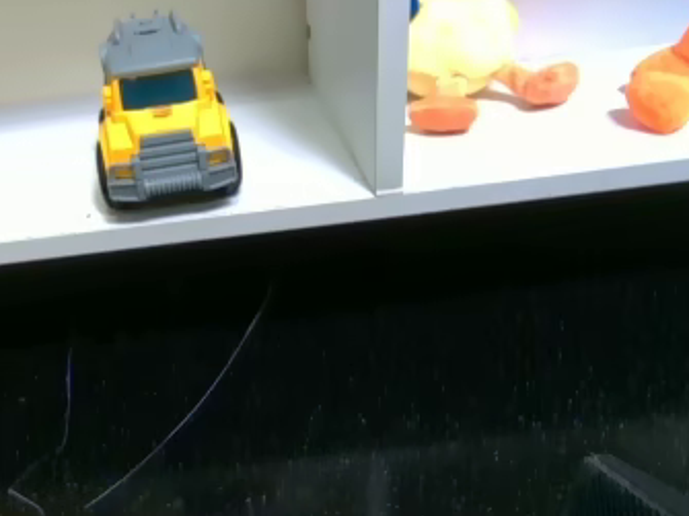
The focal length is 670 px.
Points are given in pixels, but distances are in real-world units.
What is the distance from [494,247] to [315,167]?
180 mm

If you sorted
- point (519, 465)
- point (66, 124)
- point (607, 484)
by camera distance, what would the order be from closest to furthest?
point (607, 484)
point (519, 465)
point (66, 124)

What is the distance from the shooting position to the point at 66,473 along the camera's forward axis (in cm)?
28.6

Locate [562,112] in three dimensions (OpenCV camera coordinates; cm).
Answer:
(10.4, -7.2, 36.1)

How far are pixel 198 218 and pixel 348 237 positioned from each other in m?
0.20

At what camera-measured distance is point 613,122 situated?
0.35 metres

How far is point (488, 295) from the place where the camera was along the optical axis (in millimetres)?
415

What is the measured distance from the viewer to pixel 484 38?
0.35m

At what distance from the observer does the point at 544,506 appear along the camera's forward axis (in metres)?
0.29

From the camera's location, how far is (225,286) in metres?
0.42

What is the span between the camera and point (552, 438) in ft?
1.04

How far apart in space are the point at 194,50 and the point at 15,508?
218 millimetres

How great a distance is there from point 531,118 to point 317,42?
0.419ft

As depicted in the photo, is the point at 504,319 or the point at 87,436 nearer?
the point at 87,436

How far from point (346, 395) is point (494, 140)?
140 millimetres

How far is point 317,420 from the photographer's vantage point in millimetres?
322

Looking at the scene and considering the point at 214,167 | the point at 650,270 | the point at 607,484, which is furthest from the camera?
the point at 650,270

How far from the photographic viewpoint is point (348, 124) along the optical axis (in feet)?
1.10

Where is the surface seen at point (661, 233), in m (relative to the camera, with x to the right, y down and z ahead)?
(0.197, -0.015, 0.474)

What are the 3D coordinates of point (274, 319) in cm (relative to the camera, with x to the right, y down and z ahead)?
(-4.2, 3.6, 39.2)

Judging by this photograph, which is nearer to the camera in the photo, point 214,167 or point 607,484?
point 607,484

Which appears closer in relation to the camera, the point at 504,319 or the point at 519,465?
the point at 519,465

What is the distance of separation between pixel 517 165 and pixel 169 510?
0.21m
